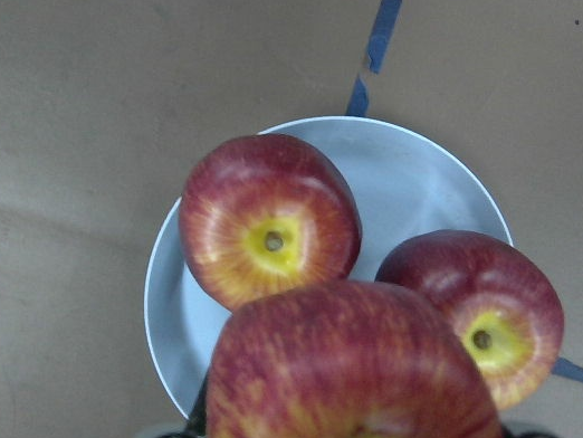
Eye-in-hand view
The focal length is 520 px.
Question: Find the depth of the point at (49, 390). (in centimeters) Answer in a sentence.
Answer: The estimated depth of the point at (49, 390) from the camera is 27.2cm.

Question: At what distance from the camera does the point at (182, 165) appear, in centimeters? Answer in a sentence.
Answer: The distance between the lens and the point at (182, 165) is 25.9cm.

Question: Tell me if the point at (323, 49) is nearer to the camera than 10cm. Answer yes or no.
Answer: no

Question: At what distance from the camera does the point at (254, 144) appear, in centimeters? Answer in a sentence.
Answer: The z-distance from the camera to the point at (254, 144) is 20.2cm.

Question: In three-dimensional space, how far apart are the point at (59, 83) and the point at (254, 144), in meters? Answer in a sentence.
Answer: The 3D distance between the point at (59, 83) and the point at (254, 144) comes to 0.116m.

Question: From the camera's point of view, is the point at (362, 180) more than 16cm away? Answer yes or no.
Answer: yes

